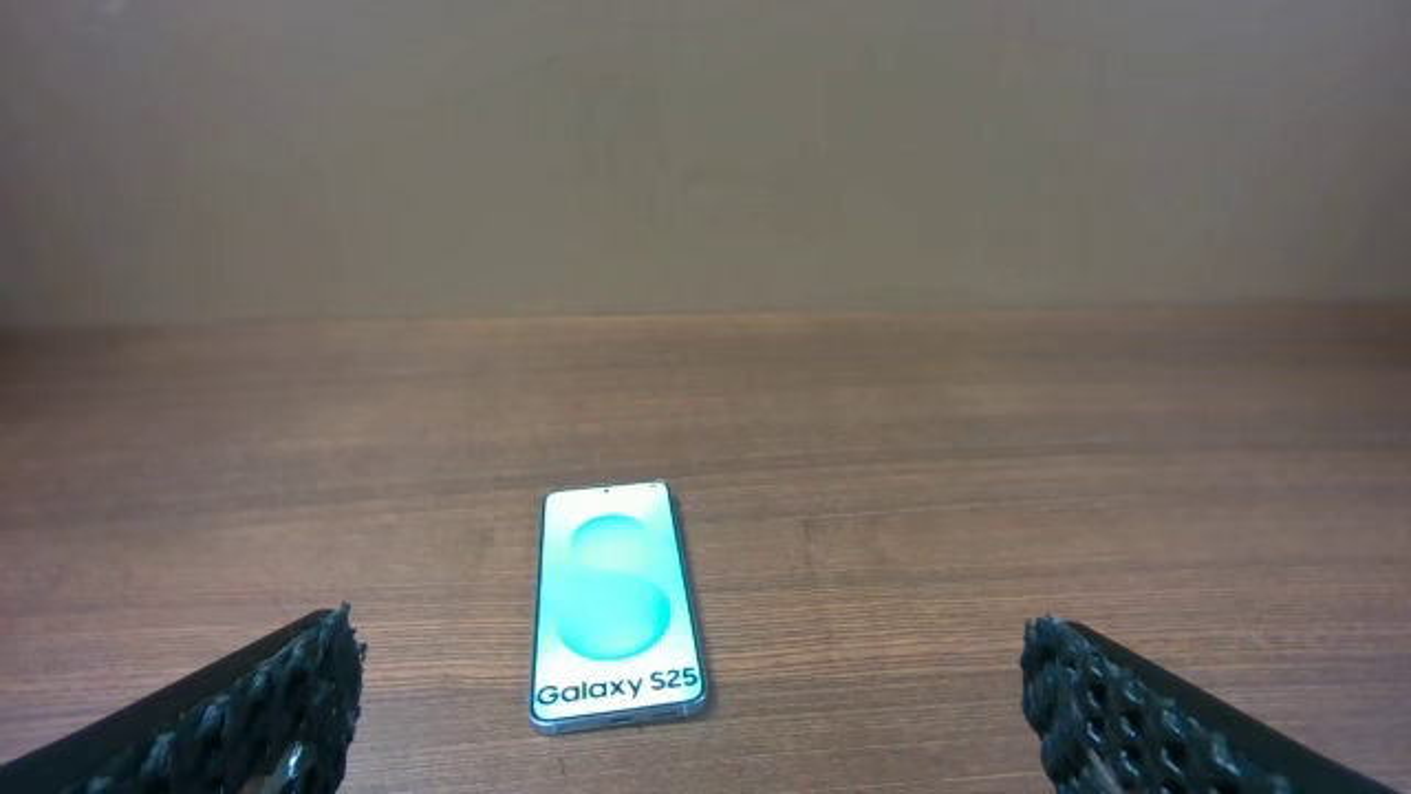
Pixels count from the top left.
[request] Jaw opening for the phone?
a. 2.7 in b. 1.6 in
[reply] a.
